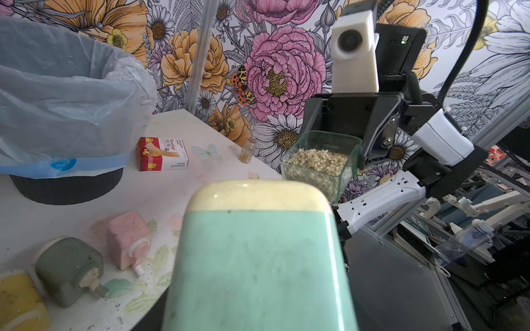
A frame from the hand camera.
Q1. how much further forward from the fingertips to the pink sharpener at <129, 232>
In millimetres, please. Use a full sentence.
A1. To be level with the pink sharpener at <129, 232>, the gripper must still advance 181mm.

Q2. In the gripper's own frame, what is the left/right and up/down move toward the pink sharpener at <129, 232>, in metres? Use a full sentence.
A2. To line the gripper up with the pink sharpener at <129, 232> in its own frame, it should move 0.232m left and 0.172m down.

